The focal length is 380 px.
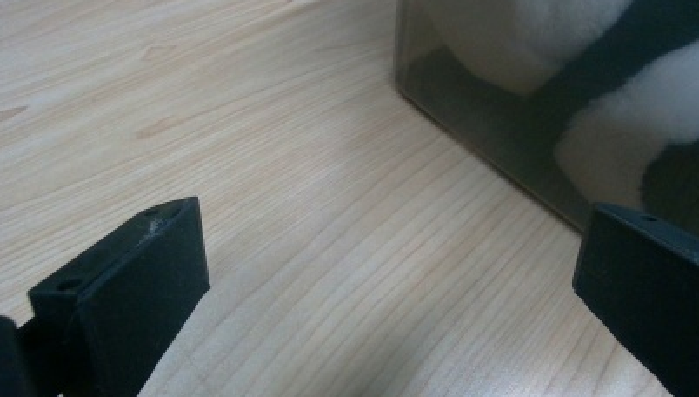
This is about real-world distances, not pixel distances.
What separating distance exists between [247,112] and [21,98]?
0.118m

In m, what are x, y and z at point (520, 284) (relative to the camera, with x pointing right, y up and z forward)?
(0.074, -0.037, 0.161)

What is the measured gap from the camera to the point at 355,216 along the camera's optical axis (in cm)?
17.4

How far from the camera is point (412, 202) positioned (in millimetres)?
181

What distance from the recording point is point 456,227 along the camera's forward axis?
6.88 inches

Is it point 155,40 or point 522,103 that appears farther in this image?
point 155,40

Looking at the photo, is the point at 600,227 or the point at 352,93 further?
the point at 352,93

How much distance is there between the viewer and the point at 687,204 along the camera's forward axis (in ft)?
0.392

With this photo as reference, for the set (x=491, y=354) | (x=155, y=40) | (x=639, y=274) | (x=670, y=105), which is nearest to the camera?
(x=639, y=274)

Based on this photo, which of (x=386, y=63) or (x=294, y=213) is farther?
(x=386, y=63)

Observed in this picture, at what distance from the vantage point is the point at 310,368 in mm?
137

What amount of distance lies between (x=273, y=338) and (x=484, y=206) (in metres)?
0.113

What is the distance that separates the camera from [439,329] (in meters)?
0.148

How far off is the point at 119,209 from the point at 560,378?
19.5cm

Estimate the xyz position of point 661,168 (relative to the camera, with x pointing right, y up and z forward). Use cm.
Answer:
(11.1, 1.1, 13.2)

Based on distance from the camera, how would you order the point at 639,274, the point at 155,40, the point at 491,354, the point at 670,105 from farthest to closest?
the point at 155,40 → the point at 491,354 → the point at 670,105 → the point at 639,274

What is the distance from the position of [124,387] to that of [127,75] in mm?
206

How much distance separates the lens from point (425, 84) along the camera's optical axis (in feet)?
0.658

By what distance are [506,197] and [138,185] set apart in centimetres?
17.7

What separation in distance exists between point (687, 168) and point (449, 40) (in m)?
0.105

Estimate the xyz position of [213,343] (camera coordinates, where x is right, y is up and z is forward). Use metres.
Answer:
(-0.050, -0.054, 0.140)

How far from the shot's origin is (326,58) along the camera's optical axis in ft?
0.781

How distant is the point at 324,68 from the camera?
23.2 centimetres
